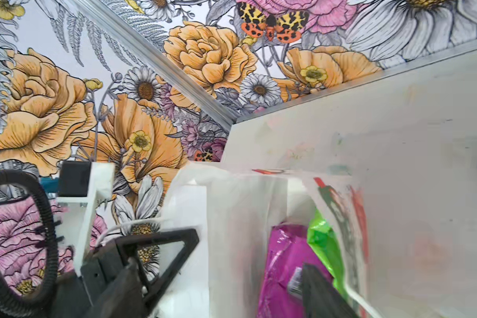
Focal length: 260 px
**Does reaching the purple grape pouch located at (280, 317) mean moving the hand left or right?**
Right.

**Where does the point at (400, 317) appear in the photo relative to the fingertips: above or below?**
Below.

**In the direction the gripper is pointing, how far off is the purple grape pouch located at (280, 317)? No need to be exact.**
11 centimeters.

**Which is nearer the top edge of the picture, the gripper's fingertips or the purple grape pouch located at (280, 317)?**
The gripper's fingertips.

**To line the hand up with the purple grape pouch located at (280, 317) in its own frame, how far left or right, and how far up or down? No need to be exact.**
Right: 7 centimeters, down: 22 centimeters.

